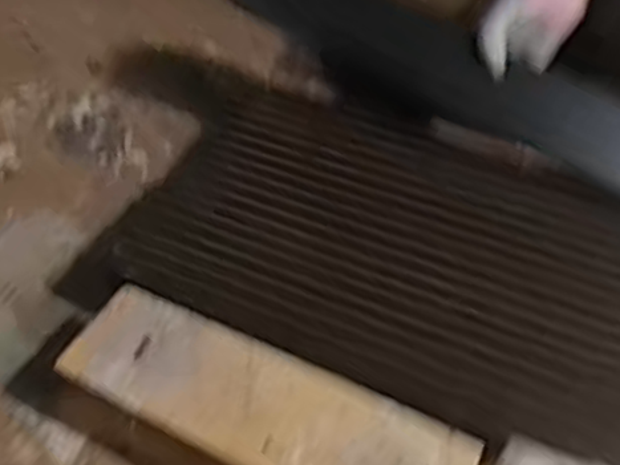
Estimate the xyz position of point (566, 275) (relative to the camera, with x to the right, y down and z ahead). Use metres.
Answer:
(0.217, 0.040, 0.796)

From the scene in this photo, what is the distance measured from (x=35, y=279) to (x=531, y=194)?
0.476m

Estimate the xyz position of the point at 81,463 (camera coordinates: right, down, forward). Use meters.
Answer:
(-0.183, 0.186, 0.663)

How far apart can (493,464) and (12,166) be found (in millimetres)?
563

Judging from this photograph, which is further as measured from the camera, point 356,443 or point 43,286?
point 43,286

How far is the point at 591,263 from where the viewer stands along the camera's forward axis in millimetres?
809

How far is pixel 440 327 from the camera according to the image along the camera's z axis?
74.4 cm

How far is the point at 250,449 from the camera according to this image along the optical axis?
62.7 cm

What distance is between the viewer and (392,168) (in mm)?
862

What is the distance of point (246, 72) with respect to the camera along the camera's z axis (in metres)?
1.037

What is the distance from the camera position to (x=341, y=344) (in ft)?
2.370

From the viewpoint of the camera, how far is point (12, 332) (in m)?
0.739

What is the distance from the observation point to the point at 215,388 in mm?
659

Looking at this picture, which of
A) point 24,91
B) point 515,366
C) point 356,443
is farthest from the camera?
point 24,91

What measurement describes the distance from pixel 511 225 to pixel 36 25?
1.959 ft

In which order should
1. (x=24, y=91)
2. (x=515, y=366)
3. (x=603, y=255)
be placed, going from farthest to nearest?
(x=24, y=91), (x=603, y=255), (x=515, y=366)

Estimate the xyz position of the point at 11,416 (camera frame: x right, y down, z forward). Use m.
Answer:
(-0.249, 0.154, 0.681)

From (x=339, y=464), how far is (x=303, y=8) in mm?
587

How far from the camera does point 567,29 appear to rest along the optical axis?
34.18 inches

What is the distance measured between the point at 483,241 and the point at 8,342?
43.5 centimetres

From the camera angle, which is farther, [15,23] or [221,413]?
[15,23]

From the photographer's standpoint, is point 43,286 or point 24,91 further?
point 24,91

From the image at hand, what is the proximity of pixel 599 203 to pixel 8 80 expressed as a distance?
64.8 centimetres
